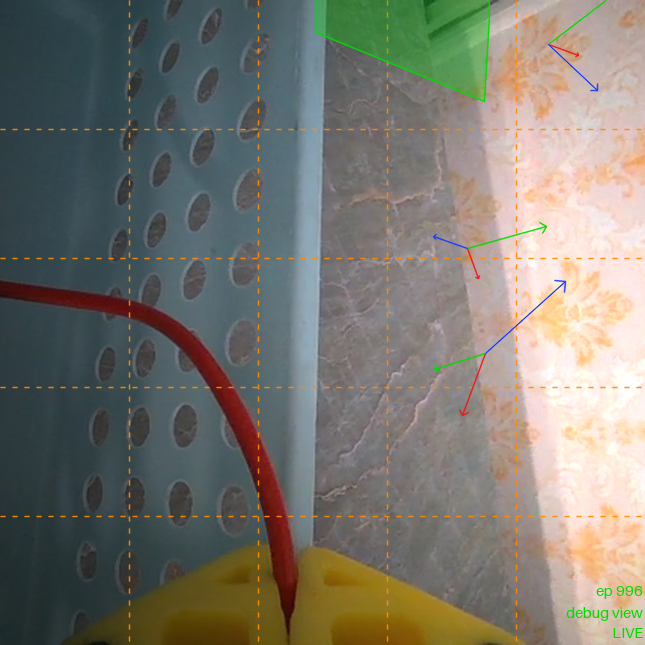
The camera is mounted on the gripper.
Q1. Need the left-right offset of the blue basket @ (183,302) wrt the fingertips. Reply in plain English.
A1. Centering the tool tip on the blue basket @ (183,302) calls for a sideways translation of 2.3 cm left.

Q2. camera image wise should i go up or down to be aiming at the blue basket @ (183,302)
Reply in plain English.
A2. From the wrist cam's viewpoint, getting the tool on the blue basket @ (183,302) means going up.

